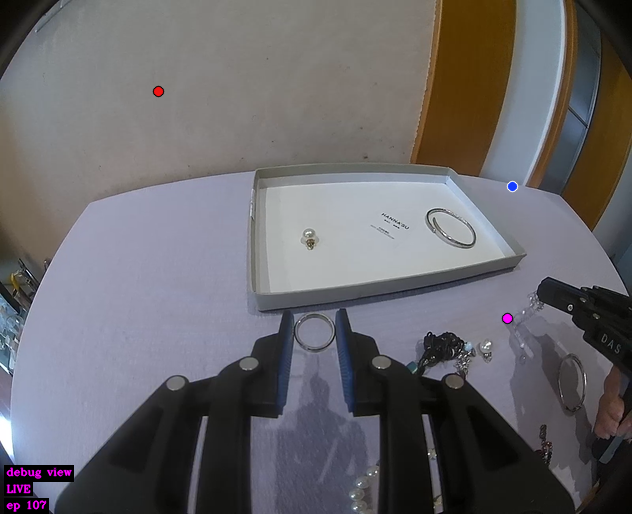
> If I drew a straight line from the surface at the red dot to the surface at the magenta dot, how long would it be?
519 millimetres
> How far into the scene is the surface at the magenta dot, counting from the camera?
184 millimetres
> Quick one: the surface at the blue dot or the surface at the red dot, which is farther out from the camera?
The surface at the blue dot
